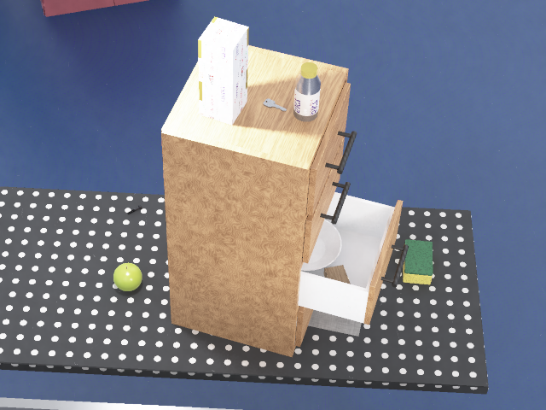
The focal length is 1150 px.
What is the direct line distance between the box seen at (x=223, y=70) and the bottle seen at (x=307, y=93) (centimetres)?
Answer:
approximately 16 cm
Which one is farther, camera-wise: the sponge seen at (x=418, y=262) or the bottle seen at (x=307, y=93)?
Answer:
the sponge
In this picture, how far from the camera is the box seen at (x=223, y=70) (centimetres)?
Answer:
approximately 203 cm
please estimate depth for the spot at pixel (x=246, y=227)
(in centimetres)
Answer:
approximately 223 cm
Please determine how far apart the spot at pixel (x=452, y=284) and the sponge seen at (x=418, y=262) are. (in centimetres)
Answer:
approximately 10 cm
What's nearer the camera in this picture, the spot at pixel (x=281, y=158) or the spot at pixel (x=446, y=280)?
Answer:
the spot at pixel (x=281, y=158)
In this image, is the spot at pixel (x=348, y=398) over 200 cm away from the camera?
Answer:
yes
